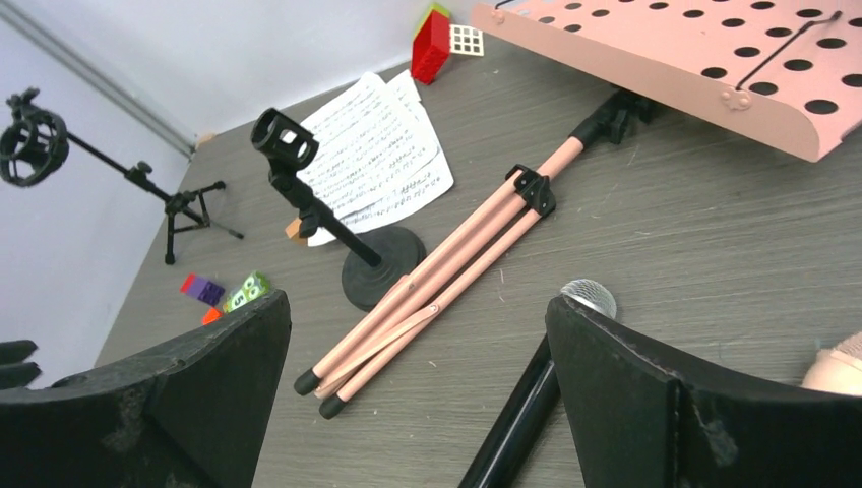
What is the fingertip distance to the beige-pink microphone? Answer in a sentence.
=> Right now, the beige-pink microphone is 30.1 centimetres from the gripper tips.
What's the range from the camera to the black stand pole near (387, 253)? Answer in a sentence.
=> The z-distance from the camera to the black stand pole near (387, 253) is 51.8 centimetres.
I need to line up with the black stand pole near (387, 253). How far sideways? Answer in a sentence.
=> In the left-right direction, the black stand pole near (387, 253) is displaced from the claw by 4.1 centimetres to the left.
